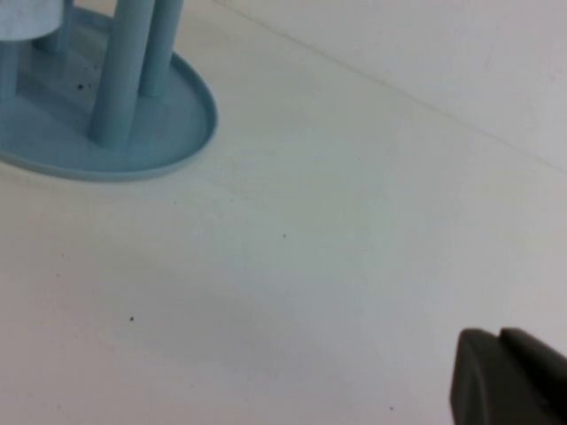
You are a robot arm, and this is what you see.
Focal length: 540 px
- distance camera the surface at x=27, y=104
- 0.333m
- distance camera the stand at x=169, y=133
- 0.372m
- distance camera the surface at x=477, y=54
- 0.558m
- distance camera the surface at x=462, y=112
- 0.597m
